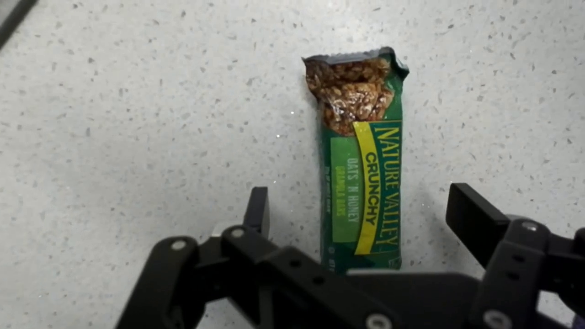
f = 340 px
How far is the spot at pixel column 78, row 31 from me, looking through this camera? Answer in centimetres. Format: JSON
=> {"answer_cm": 17.1}
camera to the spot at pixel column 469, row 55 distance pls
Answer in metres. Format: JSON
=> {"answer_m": 0.177}
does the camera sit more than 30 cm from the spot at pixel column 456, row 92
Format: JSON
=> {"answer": false}
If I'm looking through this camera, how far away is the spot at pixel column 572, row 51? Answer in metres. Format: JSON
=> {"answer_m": 0.178}
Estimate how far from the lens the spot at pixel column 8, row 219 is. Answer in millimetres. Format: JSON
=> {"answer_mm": 183}
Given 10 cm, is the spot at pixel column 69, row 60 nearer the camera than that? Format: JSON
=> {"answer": false}
